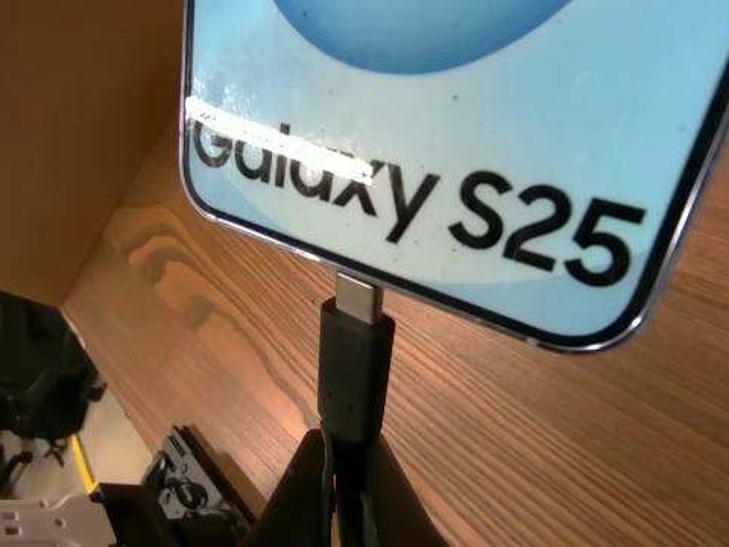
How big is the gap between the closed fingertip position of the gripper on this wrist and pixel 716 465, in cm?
30.2

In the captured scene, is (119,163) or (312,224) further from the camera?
(119,163)

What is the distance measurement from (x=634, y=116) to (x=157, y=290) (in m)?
0.68

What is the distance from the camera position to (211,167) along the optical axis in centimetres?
7.5

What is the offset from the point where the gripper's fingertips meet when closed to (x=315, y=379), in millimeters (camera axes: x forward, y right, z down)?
(373, -43, 66)

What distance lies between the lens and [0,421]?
2.00 m

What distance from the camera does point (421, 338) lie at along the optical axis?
1.391ft

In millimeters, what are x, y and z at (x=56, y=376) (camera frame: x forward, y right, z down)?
(1783, -1146, 382)

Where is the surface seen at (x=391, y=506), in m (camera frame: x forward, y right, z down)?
(0.064, 0.003, 0.030)

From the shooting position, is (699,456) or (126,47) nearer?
(699,456)

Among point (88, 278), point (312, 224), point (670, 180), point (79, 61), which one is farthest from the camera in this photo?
point (88, 278)

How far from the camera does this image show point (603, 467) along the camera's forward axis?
32.5cm

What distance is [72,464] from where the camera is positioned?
214.6 centimetres

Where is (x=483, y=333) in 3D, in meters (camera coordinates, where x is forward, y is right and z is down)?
(0.395, 0.094, 0.048)

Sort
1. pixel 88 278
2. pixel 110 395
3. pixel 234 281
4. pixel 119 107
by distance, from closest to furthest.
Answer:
pixel 234 281, pixel 119 107, pixel 88 278, pixel 110 395

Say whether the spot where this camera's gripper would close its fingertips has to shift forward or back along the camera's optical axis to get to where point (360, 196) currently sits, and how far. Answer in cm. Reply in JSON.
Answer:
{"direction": "back", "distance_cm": 3.1}

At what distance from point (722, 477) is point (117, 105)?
79.8 centimetres

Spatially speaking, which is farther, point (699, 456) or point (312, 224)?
point (699, 456)

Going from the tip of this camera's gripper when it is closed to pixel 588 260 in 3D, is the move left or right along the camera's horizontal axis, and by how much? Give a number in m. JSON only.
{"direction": "right", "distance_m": 0.027}

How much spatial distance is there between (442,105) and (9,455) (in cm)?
318.5

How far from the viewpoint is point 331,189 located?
6.6 centimetres

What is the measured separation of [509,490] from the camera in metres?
0.35

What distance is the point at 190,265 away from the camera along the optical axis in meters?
0.63

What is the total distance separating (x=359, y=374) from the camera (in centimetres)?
8.6

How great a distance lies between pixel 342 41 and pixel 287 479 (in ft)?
0.20

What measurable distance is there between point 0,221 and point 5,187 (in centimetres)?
5.1

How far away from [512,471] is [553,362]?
83 millimetres
